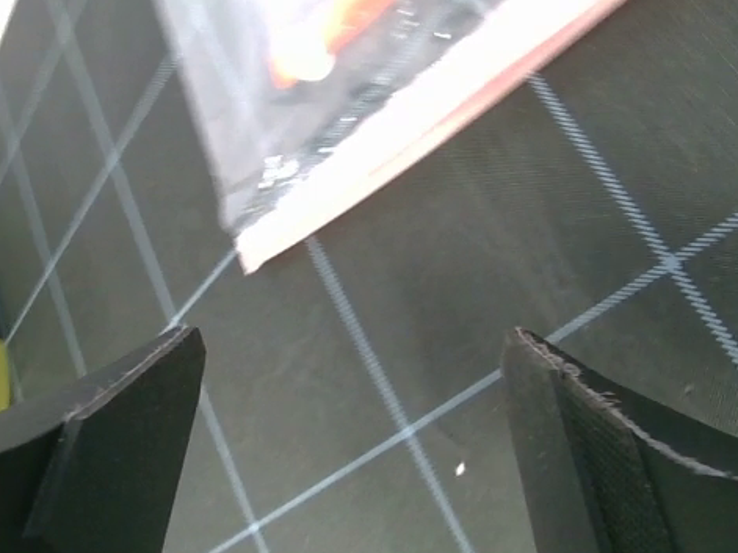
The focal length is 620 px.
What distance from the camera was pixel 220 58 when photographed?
0.277 metres

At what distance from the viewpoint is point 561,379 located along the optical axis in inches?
4.39

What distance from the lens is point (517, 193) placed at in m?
0.186

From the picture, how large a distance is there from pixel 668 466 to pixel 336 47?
0.641ft

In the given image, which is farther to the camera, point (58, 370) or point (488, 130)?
point (58, 370)

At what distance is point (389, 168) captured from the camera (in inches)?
8.56

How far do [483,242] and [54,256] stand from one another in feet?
1.053

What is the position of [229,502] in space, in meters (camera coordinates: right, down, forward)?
(-0.065, 0.104, 0.283)

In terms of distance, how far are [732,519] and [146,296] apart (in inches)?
12.13

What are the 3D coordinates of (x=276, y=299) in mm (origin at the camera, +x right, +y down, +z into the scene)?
(-39, 10, 258)

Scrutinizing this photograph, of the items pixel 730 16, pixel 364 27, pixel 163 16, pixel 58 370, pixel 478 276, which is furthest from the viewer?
pixel 58 370

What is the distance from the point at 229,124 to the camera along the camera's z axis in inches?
10.79

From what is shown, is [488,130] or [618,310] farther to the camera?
[488,130]

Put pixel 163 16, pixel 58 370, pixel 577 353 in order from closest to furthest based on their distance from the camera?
pixel 577 353 → pixel 163 16 → pixel 58 370

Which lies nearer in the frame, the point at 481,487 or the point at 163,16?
the point at 481,487

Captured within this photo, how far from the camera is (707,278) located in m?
0.153

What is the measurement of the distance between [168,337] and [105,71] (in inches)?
10.92

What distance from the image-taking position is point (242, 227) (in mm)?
267

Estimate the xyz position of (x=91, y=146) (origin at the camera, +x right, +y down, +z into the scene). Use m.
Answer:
(-0.166, -0.078, 0.364)

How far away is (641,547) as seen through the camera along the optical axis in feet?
0.260

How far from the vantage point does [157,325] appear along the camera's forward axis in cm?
32.0

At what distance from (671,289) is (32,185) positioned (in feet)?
1.360

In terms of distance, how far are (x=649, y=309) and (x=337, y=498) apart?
0.454ft
